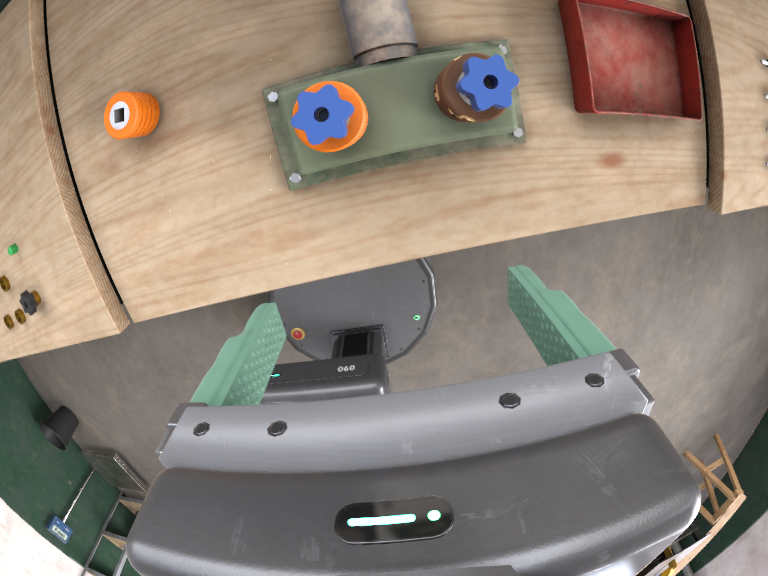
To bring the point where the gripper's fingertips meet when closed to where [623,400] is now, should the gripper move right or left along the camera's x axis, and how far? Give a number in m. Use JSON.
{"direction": "right", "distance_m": 0.046}

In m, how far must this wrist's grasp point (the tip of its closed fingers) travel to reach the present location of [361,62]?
0.252

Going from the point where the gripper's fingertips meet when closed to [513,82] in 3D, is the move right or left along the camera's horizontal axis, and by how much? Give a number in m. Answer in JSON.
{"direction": "right", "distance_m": 0.087}

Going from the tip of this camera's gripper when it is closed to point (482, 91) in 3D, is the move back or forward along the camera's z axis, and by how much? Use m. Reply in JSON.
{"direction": "forward", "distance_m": 0.044}

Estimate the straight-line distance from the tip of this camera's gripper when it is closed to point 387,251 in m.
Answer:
0.260

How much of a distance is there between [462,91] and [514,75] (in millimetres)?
40

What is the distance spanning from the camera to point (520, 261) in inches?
51.32

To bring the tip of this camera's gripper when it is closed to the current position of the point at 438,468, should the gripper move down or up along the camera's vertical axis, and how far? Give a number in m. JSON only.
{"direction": "down", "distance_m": 0.025}

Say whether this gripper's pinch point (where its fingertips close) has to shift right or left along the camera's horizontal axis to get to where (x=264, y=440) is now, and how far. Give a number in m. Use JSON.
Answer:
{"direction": "left", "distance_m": 0.030}

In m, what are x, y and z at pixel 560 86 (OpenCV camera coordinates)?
(0.208, -0.238, 0.327)

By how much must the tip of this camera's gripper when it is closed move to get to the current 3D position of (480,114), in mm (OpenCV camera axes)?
(72, -144, 80)

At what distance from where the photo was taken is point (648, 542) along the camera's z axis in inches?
1.31

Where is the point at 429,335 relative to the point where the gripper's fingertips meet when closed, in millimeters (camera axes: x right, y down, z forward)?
(187, 193, 1284)

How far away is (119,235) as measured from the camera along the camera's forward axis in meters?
0.400

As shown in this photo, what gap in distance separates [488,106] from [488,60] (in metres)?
0.034

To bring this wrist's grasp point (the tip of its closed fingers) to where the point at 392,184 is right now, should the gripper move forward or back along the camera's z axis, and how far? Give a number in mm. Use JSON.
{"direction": "forward", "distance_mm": 220}

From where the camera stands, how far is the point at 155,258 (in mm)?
417

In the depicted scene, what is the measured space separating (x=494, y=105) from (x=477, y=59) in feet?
0.121

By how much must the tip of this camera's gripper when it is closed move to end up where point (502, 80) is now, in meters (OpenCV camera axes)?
(0.079, -0.152, 0.040)

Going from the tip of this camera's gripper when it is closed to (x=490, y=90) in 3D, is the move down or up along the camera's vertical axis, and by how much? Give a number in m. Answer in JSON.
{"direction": "up", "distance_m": 0.144}
